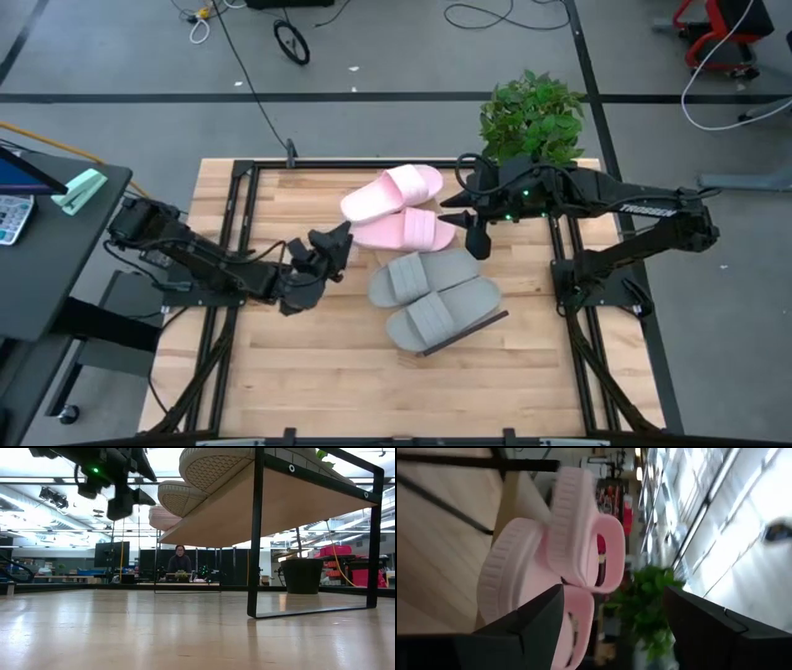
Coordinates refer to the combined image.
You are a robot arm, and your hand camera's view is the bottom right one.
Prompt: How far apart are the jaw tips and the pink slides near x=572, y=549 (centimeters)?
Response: I'd put it at 4.9 centimeters.

